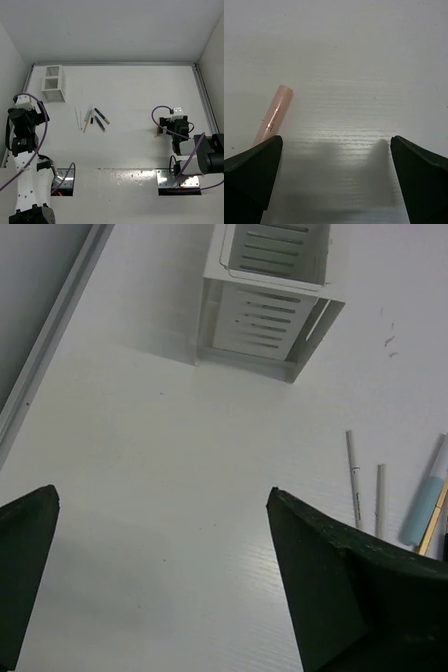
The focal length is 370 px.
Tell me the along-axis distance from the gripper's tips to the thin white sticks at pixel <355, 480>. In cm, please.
11.9 cm
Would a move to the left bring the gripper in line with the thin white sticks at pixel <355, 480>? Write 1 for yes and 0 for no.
0
